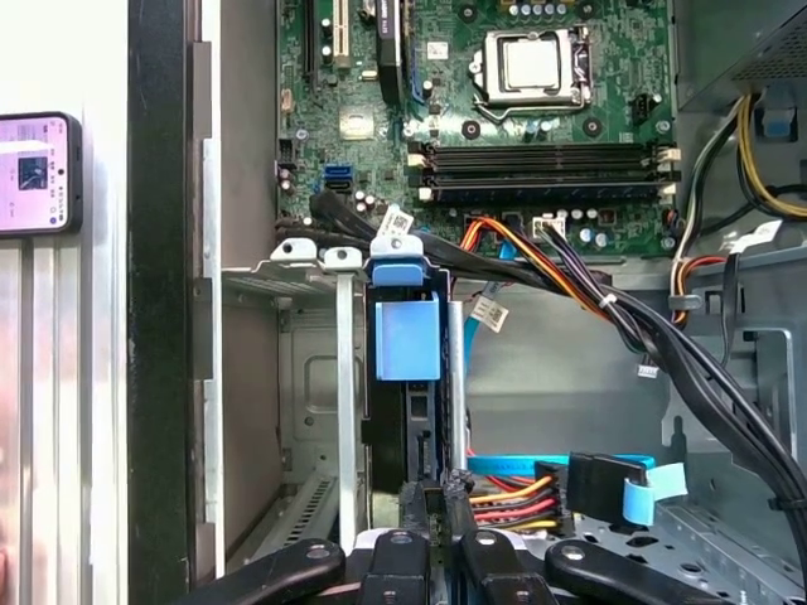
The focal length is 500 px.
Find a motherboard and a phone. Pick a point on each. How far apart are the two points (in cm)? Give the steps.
Motherboard: pixel (520, 112), depth ≈ 30.9 cm
Phone: pixel (40, 144), depth ≈ 31.8 cm
Gap in the image plane ≈ 30.7 cm
Depth gap = 31.8 − 30.9 = 0.9 cm
Distance = √(gap in the image plane² + depth gap²) = √(30.7² + 0.9²) = 30.7 cm
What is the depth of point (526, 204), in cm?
30.2
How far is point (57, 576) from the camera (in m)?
0.32
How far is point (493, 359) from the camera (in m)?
0.32
